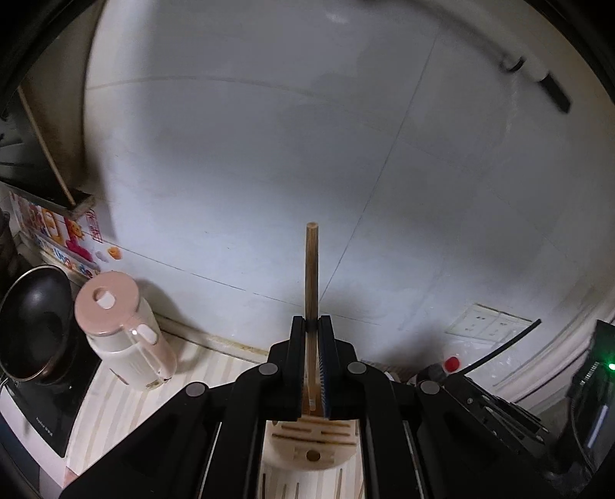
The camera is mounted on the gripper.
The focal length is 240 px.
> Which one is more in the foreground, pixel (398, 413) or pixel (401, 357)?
pixel (398, 413)
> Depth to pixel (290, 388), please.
approx. 7.0 centimetres
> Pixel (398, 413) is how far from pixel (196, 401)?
approx. 5.9 centimetres
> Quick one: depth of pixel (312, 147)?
approx. 22.2 centimetres
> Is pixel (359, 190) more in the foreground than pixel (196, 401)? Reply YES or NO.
NO
